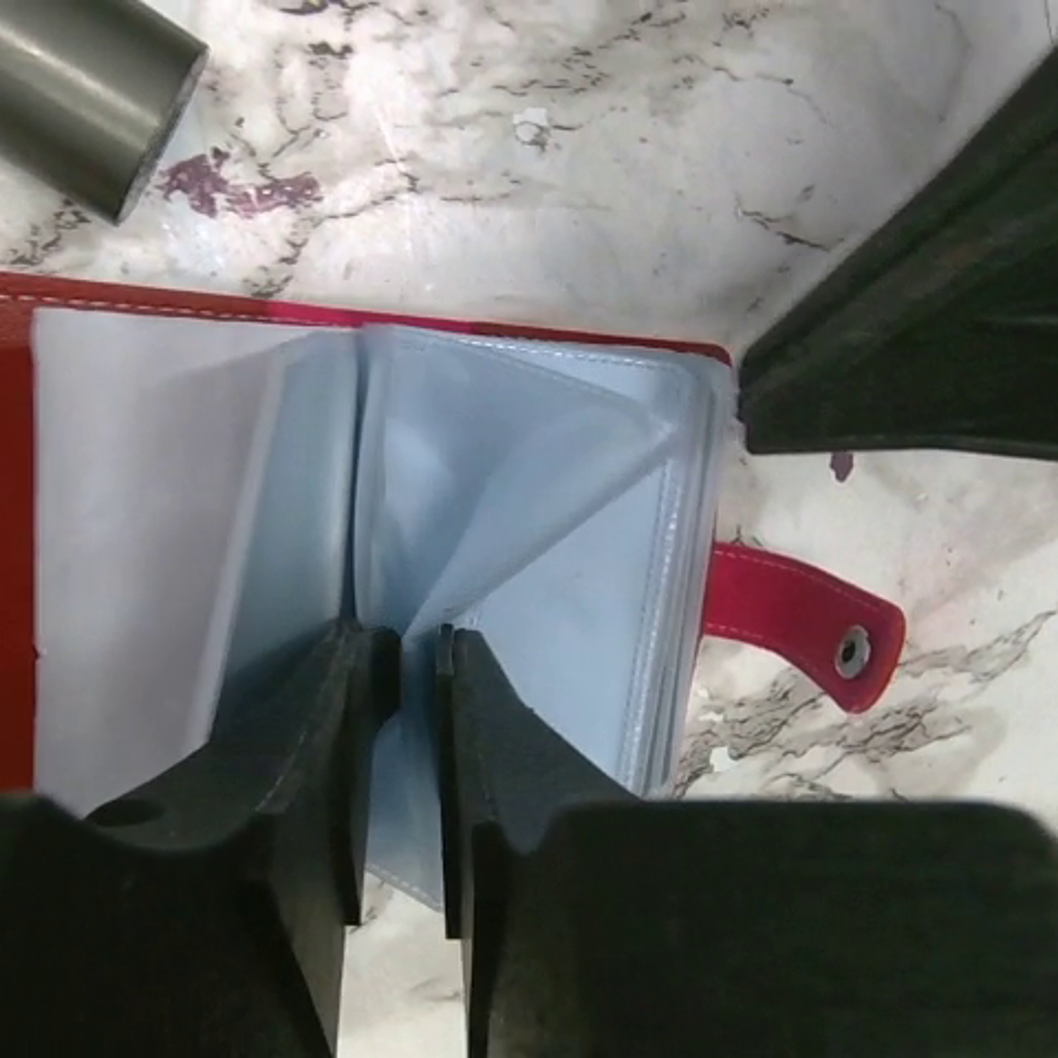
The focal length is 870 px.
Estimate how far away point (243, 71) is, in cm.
13.7
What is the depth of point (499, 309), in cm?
16.2
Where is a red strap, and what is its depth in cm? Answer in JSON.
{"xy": [779, 605], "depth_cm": 18.1}
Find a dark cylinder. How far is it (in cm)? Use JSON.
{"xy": [73, 87], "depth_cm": 10.7}
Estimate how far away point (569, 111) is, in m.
0.158
